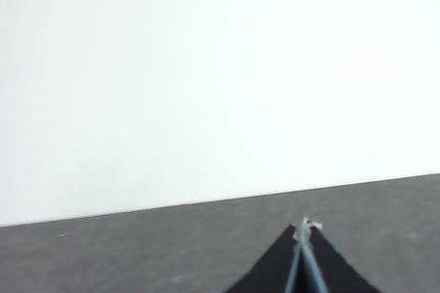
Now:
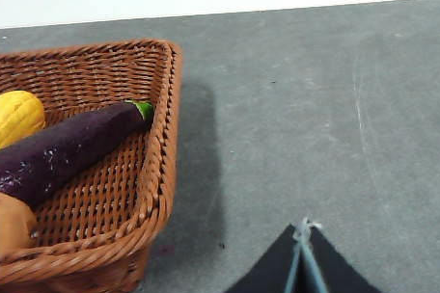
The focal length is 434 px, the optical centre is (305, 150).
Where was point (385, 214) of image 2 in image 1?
out of view
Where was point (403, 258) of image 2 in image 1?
out of view
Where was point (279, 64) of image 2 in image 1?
hidden
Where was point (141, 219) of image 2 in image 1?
out of view
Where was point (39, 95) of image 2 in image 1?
out of view
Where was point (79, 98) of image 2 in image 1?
out of view
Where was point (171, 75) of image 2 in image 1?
out of view
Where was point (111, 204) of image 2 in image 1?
out of view
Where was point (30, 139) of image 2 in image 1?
out of view
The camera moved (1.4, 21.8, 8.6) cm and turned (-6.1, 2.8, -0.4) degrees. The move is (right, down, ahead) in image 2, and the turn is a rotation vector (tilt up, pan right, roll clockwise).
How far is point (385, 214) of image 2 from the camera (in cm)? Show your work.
Match in image 1: out of view, so can't triangulate
Depth: about 30.9 cm
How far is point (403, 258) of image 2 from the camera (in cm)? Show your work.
Match in image 1: out of view, so can't triangulate
Depth: about 27.5 cm
